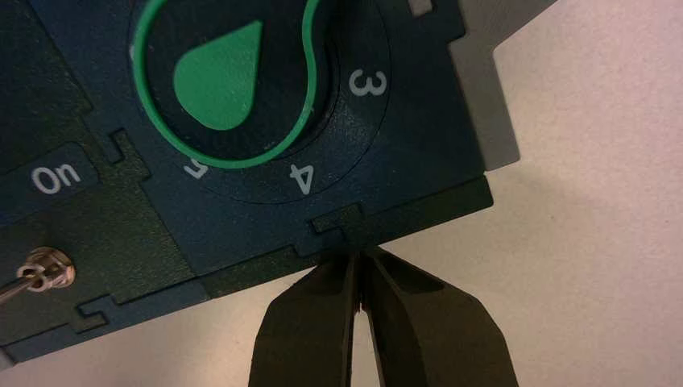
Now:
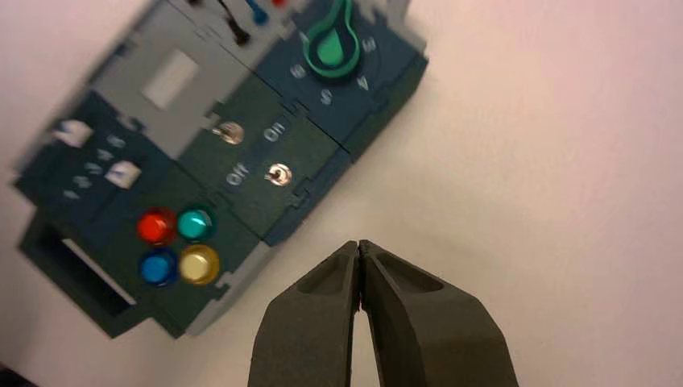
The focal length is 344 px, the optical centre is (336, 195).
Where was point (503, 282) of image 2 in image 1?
[635, 327]
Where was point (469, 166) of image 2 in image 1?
[627, 128]
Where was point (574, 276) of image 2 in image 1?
out of view
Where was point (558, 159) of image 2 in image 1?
out of view
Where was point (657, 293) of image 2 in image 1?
out of view
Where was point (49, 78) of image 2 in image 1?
out of view
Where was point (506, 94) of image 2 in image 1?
out of view
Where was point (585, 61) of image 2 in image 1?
out of view
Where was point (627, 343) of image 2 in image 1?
out of view
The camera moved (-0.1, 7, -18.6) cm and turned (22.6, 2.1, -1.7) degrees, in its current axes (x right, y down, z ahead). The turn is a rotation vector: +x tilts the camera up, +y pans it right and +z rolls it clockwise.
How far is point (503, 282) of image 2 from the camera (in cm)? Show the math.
Match in image 1: (635, 327)
Lens distortion: small
With the camera's turn undone = (635, 327) rotated by (-22.6, -2.1, 1.7) degrees = (687, 525)
Disparity in y = 525 - 282 = 243 px
Pixels from centre = 525 - 195 = 330 px
Depth = (focal length × move down - pixels from centre × move ahead) / disparity = (344 × 7 - 330 × (-18.6)) / 243 = (2408 - (-6138)) / 243 = 8546 / 243 = 35.2 cm
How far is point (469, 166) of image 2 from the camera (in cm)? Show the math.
Match in image 1: (627, 128)
Lens distortion: small
With the camera's turn undone = (627, 128) rotated by (-22.6, -2.1, 1.7) degrees = (608, 274)
Disparity in x = 608 - 469 = 139 px
Pixels from centre = 608 - 336 = 272 px
Depth = (focal length × move right - pixels from centre × move ahead) / disparity = (344 × (-0.1) - 272 × (-18.6)) / 139 = (-34.4 - (-5059.2)) / 139 = 5024.8 / 139 = 36.1 cm
